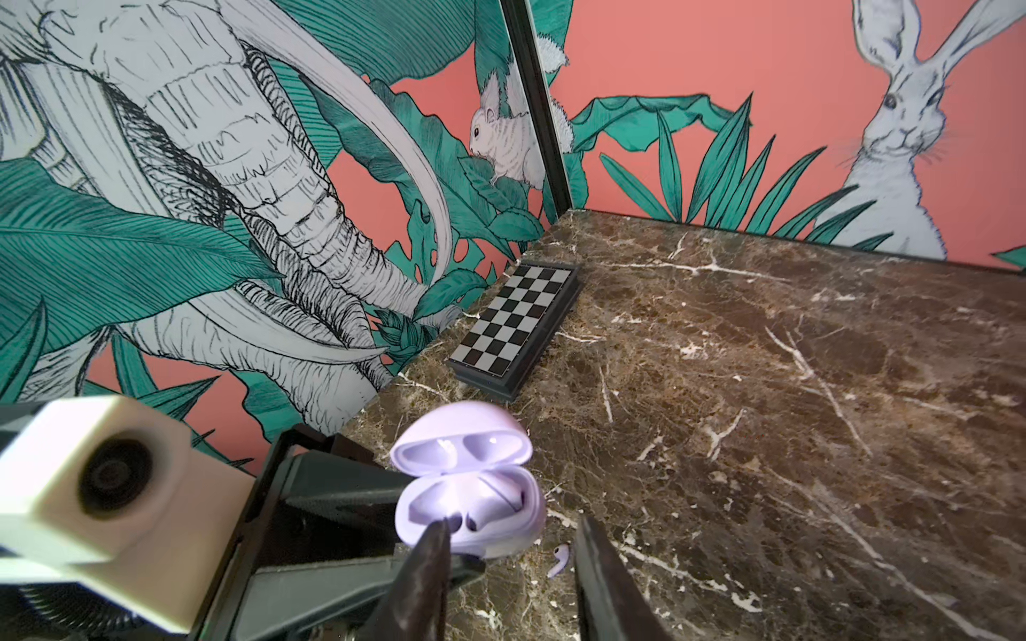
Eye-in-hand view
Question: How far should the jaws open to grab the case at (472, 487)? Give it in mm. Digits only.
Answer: 43

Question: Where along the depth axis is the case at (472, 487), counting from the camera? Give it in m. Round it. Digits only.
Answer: 0.11

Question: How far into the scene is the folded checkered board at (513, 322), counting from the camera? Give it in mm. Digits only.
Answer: 582

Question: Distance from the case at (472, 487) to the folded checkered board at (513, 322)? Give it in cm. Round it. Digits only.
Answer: 47

